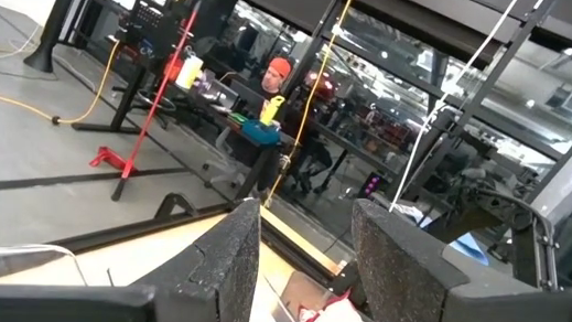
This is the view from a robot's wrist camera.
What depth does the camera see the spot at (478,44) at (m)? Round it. 2.98 m.
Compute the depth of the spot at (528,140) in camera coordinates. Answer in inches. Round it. 123 in.
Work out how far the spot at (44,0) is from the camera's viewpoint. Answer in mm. 3723 mm.
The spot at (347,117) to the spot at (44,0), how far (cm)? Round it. 352 cm.
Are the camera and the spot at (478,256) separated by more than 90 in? No.
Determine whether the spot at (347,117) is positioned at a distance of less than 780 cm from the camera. Yes.
